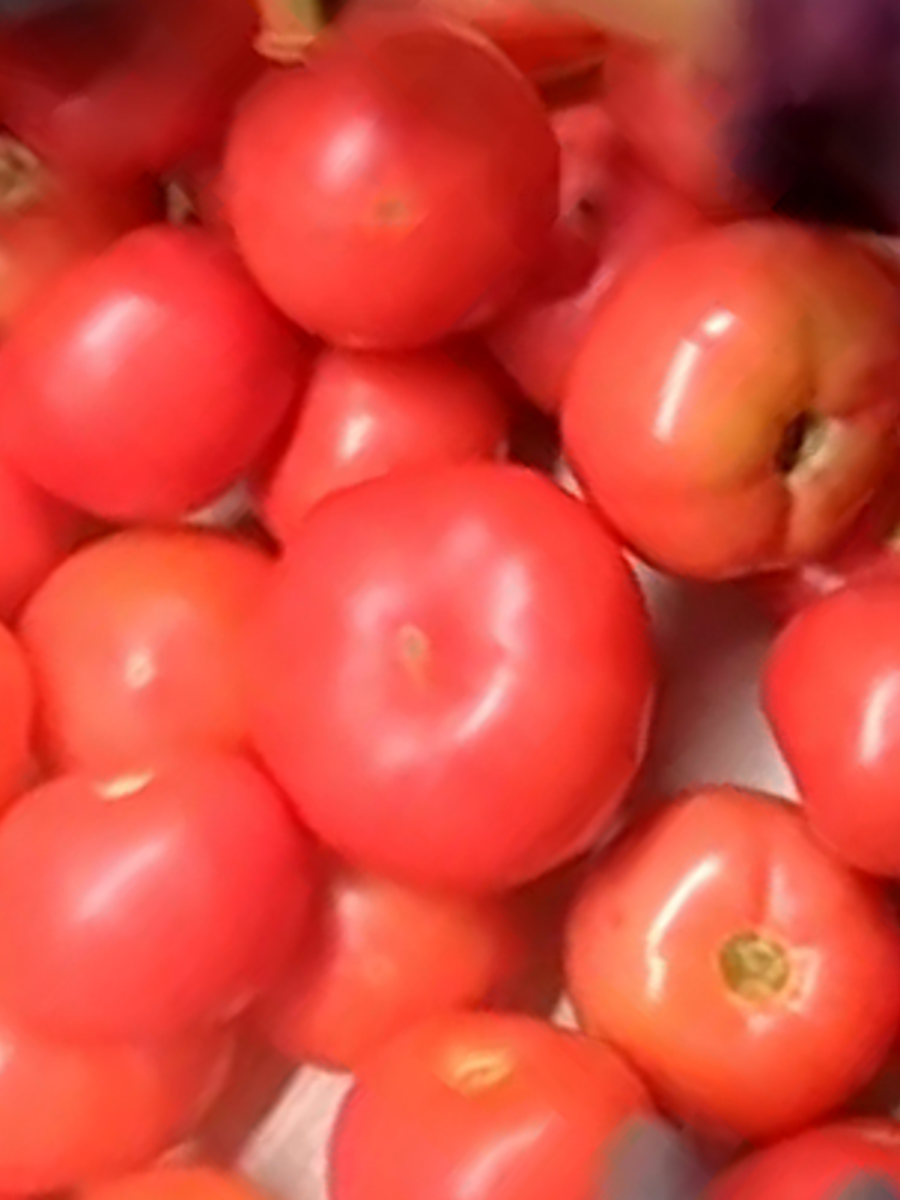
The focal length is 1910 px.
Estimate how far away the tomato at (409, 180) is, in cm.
42.4
